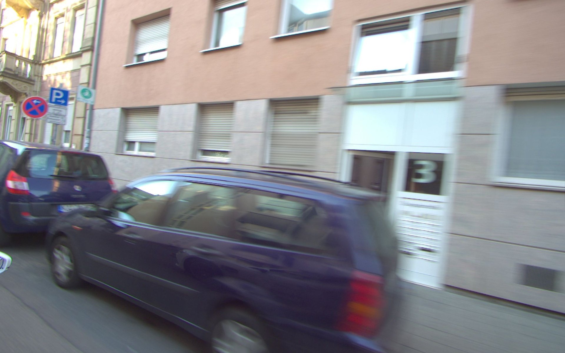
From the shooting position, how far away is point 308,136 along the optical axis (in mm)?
6014

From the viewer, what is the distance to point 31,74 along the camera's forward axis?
500 inches

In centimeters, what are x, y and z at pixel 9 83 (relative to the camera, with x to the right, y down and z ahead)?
(-1143, -406, 1209)

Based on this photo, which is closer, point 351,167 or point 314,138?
point 351,167

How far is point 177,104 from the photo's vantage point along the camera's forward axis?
25.9 ft

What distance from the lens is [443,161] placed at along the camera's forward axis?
19.9ft

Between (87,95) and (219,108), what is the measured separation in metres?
3.88

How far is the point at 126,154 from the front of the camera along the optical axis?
9373mm

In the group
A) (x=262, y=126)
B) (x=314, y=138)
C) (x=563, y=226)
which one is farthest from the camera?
(x=262, y=126)

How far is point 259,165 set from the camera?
637 centimetres

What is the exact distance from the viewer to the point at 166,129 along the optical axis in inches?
318

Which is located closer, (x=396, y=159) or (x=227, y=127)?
(x=396, y=159)

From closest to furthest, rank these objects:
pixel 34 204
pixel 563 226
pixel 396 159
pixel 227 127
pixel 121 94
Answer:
pixel 563 226, pixel 34 204, pixel 396 159, pixel 227 127, pixel 121 94

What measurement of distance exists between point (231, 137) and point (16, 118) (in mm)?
13082

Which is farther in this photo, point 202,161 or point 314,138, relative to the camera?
point 202,161

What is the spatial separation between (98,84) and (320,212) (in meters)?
11.1

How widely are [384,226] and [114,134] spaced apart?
9758 millimetres

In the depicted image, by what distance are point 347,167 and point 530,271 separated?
3.01 metres

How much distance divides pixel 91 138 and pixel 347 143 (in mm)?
9184

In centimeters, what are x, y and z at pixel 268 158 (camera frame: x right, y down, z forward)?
(-35, -56, 652)

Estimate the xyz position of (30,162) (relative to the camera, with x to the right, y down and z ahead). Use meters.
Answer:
(-3.87, -0.33, 4.44)

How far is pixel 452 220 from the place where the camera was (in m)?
4.50

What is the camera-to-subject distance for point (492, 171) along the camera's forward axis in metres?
4.26
